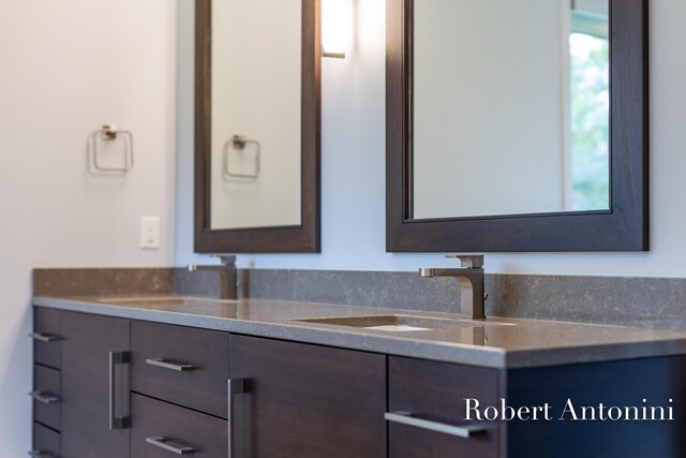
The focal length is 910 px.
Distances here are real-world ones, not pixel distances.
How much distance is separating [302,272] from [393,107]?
1.91 ft

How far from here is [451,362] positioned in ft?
4.54

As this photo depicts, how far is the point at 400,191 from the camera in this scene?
7.39ft

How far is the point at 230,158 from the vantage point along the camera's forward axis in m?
3.01

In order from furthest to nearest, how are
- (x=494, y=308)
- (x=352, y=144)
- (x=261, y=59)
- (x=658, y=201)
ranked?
(x=261, y=59) > (x=352, y=144) > (x=494, y=308) > (x=658, y=201)

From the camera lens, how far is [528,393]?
133cm

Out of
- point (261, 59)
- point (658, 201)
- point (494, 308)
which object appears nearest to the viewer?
point (658, 201)

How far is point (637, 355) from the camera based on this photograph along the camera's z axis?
1.45m

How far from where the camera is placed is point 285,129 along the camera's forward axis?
8.95 ft

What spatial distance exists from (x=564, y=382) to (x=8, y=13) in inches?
91.2

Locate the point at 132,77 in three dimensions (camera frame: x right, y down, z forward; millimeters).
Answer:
(-737, -529, 3180)

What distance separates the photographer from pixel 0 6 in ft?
9.64

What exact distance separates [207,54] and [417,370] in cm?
194

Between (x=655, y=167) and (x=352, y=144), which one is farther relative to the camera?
(x=352, y=144)

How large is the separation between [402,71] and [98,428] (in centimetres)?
129

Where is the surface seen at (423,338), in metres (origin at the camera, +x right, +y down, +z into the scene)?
(0.13, 0.18, 1.48)

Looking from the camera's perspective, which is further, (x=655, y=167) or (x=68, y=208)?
(x=68, y=208)

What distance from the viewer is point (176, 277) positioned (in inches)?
126

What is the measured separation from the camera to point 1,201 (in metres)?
2.91

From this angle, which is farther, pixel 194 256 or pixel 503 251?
pixel 194 256

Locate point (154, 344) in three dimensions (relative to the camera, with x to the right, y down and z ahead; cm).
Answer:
(-47, 29, 227)

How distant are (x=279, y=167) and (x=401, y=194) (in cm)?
61

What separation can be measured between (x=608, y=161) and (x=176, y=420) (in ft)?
3.77
